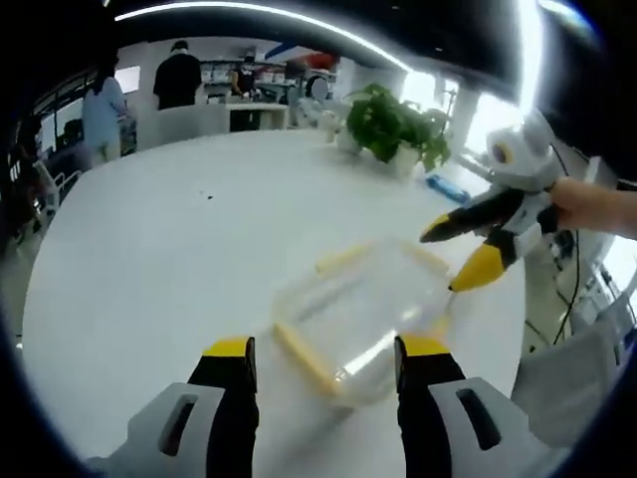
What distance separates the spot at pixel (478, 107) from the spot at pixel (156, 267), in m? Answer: My estimate is 5.414 m.
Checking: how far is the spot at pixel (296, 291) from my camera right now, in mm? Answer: Its depth is about 238 mm.
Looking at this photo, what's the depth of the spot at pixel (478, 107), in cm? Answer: About 301.6 cm from the camera.
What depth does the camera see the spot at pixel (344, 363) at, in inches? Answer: It's roughly 7.0 in from the lens.
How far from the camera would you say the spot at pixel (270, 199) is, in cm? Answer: It's about 38.8 cm away.
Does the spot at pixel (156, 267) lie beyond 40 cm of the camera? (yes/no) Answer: No.
